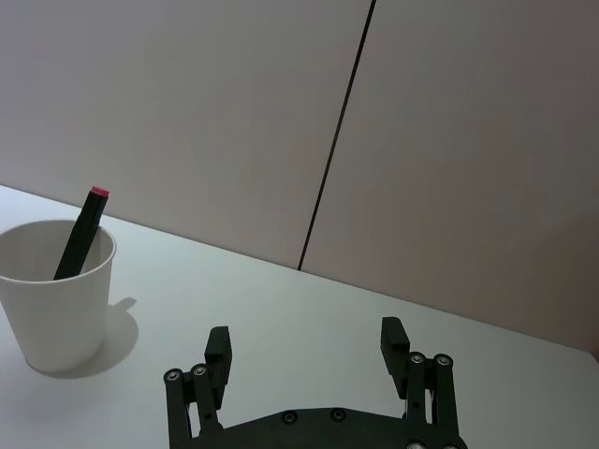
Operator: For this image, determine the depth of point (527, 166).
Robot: Approx. 39.6 centimetres
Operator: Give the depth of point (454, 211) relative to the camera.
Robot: Approx. 43.8 centimetres
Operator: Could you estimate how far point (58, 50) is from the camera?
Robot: Approx. 43.3 centimetres
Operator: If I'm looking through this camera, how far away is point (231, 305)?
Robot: Approx. 43.8 centimetres
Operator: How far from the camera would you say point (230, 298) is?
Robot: Approx. 44.7 centimetres
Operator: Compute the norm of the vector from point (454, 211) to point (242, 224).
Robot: Approx. 27.0 centimetres
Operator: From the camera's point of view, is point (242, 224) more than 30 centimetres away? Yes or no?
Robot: Yes
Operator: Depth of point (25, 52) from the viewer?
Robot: Approx. 44.1 centimetres
